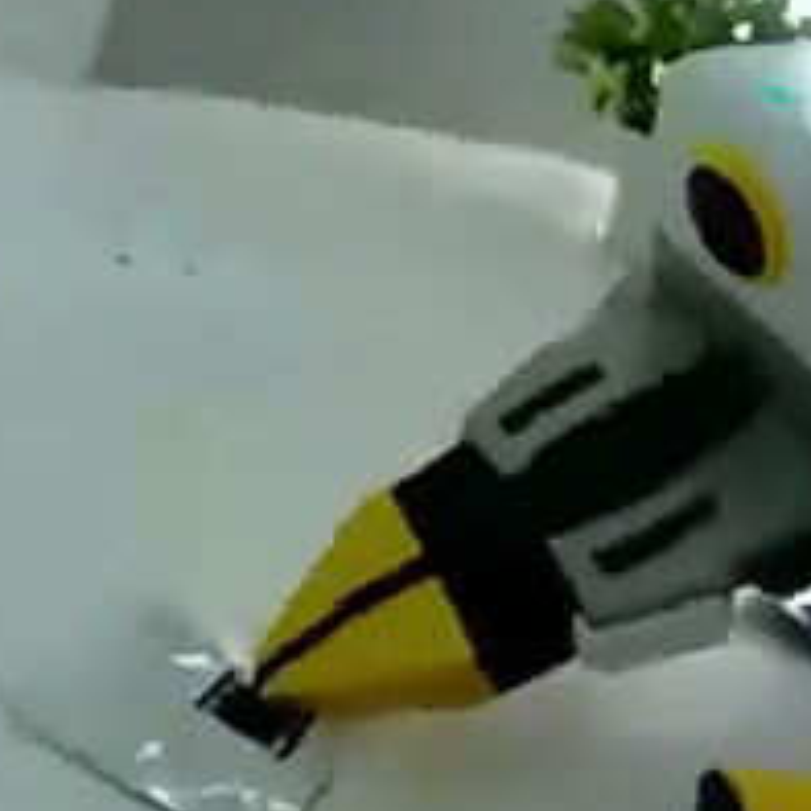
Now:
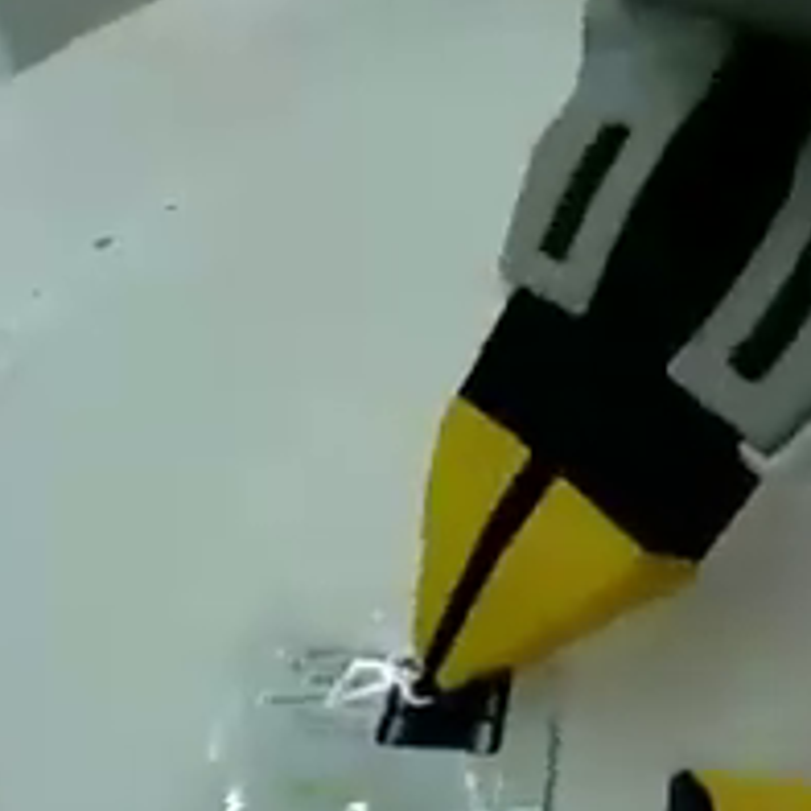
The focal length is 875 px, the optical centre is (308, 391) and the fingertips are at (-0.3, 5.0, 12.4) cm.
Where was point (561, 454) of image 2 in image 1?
[443, 563]
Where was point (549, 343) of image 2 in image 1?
[472, 486]
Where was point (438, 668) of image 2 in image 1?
[270, 675]
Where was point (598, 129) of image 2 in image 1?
[584, 363]
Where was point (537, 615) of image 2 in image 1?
[364, 672]
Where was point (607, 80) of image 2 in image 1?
[606, 334]
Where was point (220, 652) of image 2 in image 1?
[91, 600]
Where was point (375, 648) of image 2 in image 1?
[208, 649]
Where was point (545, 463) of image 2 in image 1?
[428, 563]
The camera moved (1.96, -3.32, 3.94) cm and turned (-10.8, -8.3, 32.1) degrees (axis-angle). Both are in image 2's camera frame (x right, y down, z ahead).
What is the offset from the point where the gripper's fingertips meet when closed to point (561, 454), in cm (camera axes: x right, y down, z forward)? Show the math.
In image 1: (443, 563)
Lens distortion: small
With the camera's turn undone = (443, 563) rotated by (10.8, 8.3, -32.1) degrees = (597, 272)
Parallax in y = 272 - 454 = -182 px
Pixels from centre = 272 - 391 = -119 px
Depth = (focal length * move down - pixels from centre * move ahead) / parallax = (875 * (-3.32) - (-119) * 3.94) / (-182) = (-2905 - (-468.86)) / (-182) = -2436.14 / (-182) = 13.4 cm
Right of the camera = (x - centre x) * depth / focal length = (561 - 308) * 13.4 / 875 = 3.9 cm
Down from the camera = (y - centre y) * depth / focal length = (454 - 391) * 13.4 / 875 = 1.0 cm
Offset = (right, down, depth) - fingertips = (3.9, 1.0, 13.4) - (-0.3, 5.0, 12.4) = (4.2, -4.0, 1.0) cm
Would the fingertips close on that exact spot? no
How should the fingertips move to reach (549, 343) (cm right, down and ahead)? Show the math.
In image 1: (472, 486)
Lens distortion: small
With the camera's turn undone = (472, 486) rotated by (10.8, 8.3, -32.1) degrees = (584, 187)
Parallax in y = 187 - 343 = -156 px
Pixels from centre = 187 - 391 = -204 px
Depth = (focal length * move down - pixels from centre * move ahead) / parallax = (875 * (-3.32) - (-204) * 3.94) / (-156) = (-2905 - (-803.76)) / (-156) = -2101.24 / (-156) = 13.5 cm
Right of the camera = (x - centre x) * depth / focal length = (549 - 308) * 13.5 / 875 = 3.7 cm
Down from the camera = (y - centre y) * depth / focal length = (343 - 391) * 13.5 / 875 = -0.7 cm
Offset = (right, down, depth) - fingertips = (3.7, -0.7, 13.5) - (-0.3, 5.0, 12.4) = (4.0, -5.7, 1.1) cm
Would the fingertips close on that exact spot? no
